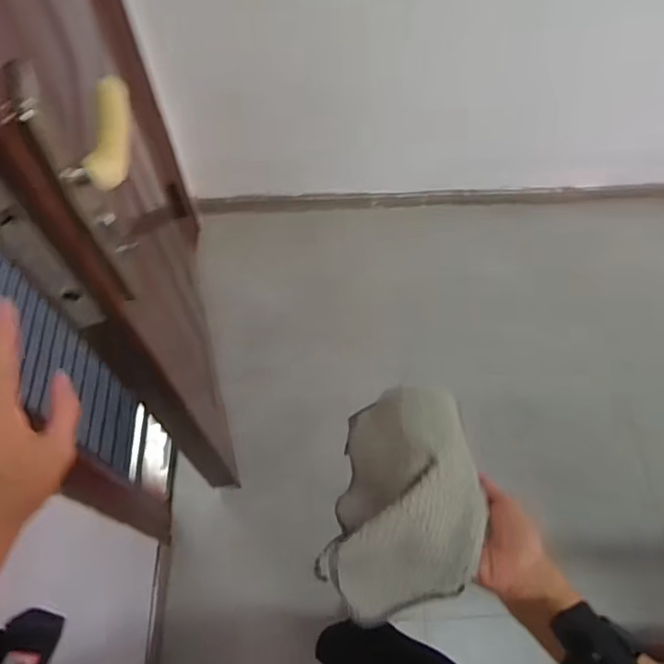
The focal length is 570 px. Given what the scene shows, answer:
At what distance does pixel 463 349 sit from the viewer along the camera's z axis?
1.523 metres

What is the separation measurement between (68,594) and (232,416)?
21.85 inches

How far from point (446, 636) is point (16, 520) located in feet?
3.844

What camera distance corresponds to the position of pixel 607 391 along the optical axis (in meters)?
1.411

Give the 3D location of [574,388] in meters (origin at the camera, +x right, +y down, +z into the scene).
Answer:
(0.621, 0.145, 1.450)

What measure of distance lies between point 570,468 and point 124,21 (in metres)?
1.483

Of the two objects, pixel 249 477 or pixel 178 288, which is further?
pixel 249 477

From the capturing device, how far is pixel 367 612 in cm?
47.6

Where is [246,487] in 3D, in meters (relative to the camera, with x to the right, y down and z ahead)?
(-0.230, 0.419, 1.526)

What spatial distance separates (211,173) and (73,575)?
39.90 inches

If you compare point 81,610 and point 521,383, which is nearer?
point 81,610

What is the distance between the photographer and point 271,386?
60.82 inches

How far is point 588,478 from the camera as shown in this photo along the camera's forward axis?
144.4cm

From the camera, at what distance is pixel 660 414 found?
53.94 inches

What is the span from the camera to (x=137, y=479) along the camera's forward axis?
1.433 metres

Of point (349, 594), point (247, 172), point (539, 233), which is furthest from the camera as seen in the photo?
point (539, 233)

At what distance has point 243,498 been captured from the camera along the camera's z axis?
1525 millimetres

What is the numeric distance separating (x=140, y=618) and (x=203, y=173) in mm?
1096

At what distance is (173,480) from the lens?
146.9 cm

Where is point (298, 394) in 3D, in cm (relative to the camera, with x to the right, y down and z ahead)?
(-9.3, 17.2, 156.2)

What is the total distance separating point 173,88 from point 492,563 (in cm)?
126.3

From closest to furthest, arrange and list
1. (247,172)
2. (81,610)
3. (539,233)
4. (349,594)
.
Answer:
(349,594), (81,610), (247,172), (539,233)
